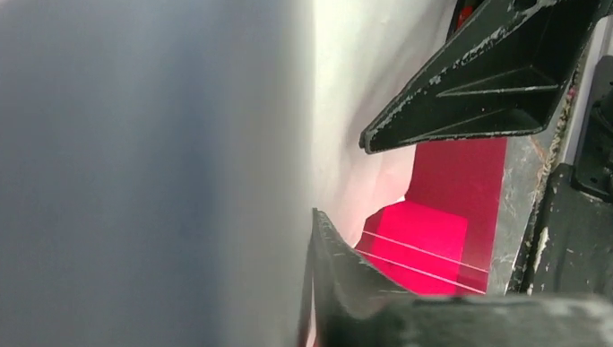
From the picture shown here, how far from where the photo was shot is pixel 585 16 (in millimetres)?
136

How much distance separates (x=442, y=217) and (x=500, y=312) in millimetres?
321

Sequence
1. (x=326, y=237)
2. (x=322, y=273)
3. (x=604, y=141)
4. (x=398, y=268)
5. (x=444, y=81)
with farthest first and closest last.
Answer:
(x=604, y=141), (x=398, y=268), (x=444, y=81), (x=326, y=237), (x=322, y=273)

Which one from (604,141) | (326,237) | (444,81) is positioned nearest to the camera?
(326,237)

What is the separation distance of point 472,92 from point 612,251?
25.4 cm

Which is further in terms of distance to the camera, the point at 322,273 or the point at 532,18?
the point at 532,18

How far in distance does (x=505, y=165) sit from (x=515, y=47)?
241 millimetres

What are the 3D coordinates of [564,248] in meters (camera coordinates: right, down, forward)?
(0.211, 0.062, 0.317)

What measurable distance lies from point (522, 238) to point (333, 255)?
0.288 m

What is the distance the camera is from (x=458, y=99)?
16.6cm

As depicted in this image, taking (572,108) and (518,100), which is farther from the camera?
(572,108)

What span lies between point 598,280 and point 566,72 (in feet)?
0.761

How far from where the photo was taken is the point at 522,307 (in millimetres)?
33

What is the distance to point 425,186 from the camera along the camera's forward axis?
1.159ft

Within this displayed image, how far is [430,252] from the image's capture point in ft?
1.042

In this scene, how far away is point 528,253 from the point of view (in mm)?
319

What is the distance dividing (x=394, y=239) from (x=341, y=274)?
0.818ft

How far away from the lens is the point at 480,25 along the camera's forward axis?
14.2cm

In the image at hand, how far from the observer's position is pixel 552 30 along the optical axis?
14.8 cm

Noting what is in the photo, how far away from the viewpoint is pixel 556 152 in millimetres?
371

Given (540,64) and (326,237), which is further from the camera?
(540,64)

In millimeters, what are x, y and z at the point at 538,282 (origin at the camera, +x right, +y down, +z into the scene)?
(181, 85, 302)

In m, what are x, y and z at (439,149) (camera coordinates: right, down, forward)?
(0.129, -0.024, 0.378)
